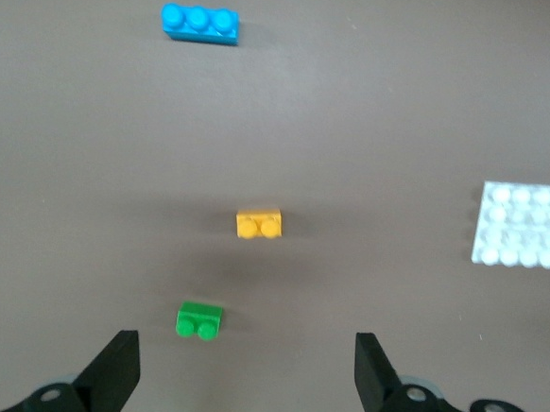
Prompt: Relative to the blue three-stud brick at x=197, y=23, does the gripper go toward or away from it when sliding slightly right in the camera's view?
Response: Away from.

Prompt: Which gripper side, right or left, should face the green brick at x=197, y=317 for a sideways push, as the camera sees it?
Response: Left.

